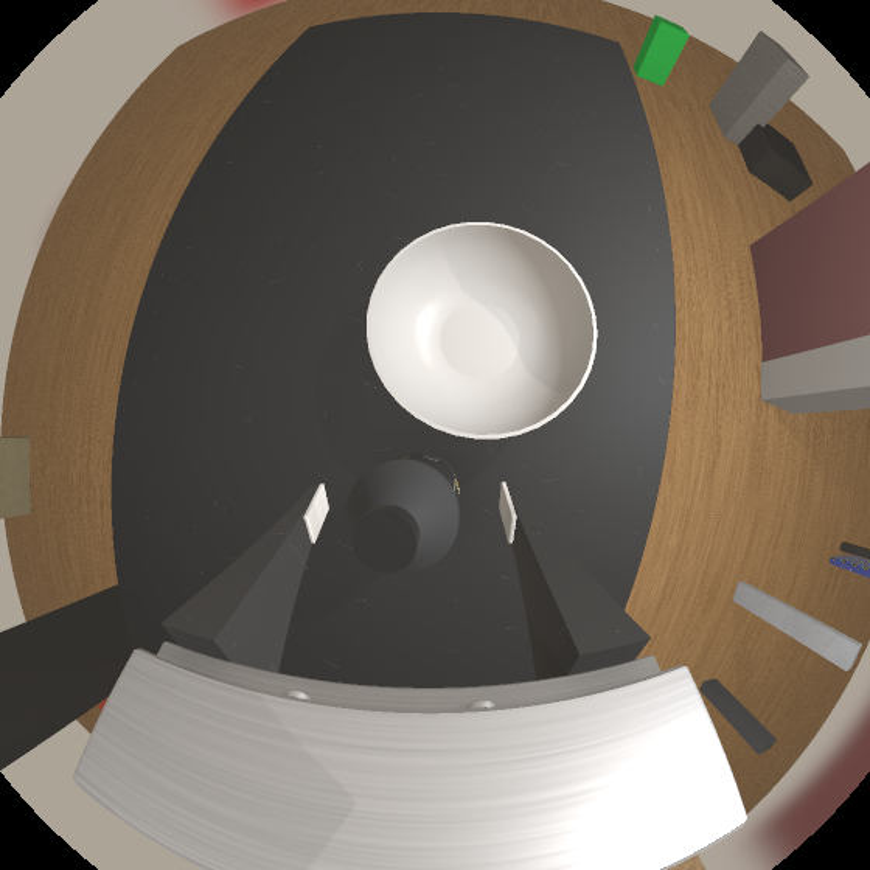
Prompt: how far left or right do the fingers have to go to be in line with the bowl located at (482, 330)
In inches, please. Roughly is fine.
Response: right 2

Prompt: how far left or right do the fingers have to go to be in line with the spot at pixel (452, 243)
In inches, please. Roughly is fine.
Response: right 1

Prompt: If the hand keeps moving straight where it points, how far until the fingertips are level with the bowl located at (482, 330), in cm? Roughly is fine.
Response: 20

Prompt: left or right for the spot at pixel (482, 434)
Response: right

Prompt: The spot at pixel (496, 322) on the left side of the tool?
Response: No.

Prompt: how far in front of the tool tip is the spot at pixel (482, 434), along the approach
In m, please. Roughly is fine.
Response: 0.11

